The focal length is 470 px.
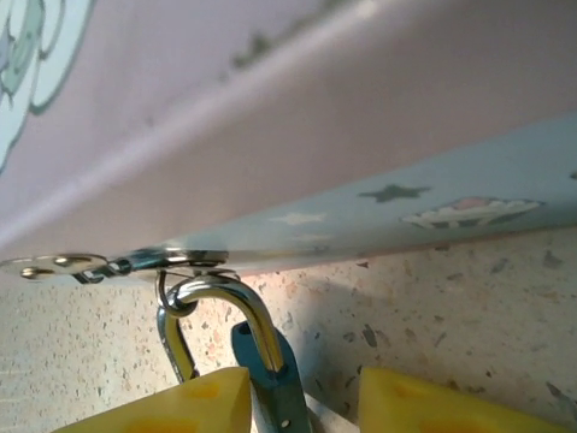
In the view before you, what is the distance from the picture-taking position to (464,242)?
8.8cm

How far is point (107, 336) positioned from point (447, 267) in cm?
16.8

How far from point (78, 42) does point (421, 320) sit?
7.9 cm

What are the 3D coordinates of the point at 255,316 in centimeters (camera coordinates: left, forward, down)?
(0.6, 8.9, 1.9)

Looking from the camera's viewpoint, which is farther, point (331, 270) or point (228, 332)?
point (228, 332)

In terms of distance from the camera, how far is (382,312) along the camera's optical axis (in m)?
0.103

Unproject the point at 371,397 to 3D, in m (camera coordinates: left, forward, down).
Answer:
(-0.014, 0.081, 0.031)

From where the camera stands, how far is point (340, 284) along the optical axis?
11.3 cm

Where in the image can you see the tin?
[393, 104]

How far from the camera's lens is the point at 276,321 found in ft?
0.420

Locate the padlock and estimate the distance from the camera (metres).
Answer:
[280,399], 0.096 metres

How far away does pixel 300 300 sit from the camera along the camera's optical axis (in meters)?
0.122

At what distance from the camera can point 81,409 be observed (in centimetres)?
22.4

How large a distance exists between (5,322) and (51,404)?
127 mm

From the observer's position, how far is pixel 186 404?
0.247ft

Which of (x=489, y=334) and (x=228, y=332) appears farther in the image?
(x=228, y=332)

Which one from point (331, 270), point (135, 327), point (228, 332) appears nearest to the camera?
point (331, 270)

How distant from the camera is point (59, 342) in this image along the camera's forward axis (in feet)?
0.847
